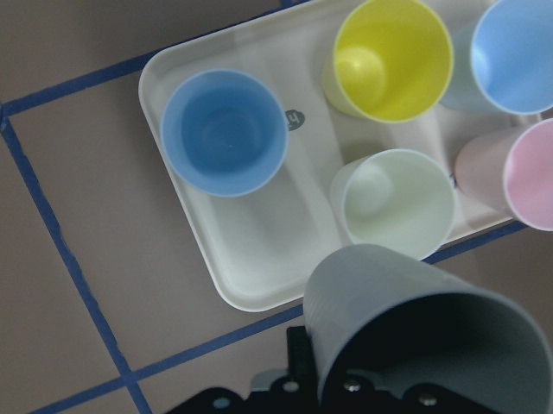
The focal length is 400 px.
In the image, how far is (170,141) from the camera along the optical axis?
0.760 feet

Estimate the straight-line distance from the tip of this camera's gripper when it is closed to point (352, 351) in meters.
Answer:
0.038

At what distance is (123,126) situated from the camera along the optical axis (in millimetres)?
305

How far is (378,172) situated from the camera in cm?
30.5

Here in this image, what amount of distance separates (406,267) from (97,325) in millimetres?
269

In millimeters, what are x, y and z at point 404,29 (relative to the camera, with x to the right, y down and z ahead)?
(82, -116, 260)

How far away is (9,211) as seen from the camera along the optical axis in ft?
0.991

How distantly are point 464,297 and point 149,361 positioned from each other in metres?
0.268

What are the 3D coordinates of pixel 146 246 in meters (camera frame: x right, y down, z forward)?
(-0.106, 0.030, 0.320)

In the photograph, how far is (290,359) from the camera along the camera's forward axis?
5.22 inches

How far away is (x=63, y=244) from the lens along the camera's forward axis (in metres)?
0.312

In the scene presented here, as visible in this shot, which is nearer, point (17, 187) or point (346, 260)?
point (346, 260)

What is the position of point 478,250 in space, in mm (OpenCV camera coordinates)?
(178, 38, 358)

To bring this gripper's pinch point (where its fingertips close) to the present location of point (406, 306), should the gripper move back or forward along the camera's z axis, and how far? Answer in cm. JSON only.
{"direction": "forward", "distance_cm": 3.0}

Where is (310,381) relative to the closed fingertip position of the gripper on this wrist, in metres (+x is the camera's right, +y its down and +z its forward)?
(-0.003, -0.006, -0.042)

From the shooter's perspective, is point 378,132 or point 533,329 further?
point 378,132

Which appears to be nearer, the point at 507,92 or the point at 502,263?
the point at 507,92

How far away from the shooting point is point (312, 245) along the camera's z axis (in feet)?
1.085

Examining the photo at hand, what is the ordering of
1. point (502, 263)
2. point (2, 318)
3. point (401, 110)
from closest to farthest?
point (401, 110), point (2, 318), point (502, 263)

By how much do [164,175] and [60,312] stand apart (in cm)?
13.8

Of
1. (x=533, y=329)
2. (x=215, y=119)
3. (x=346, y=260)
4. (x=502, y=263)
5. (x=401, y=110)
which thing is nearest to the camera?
(x=533, y=329)

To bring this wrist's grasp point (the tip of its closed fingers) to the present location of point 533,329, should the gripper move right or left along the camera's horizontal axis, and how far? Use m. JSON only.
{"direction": "right", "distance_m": 0.076}

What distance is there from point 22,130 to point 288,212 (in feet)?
0.687

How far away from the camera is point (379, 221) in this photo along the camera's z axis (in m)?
0.303

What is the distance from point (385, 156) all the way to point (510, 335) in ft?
0.485

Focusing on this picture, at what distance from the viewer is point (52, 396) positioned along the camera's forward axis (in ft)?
1.084
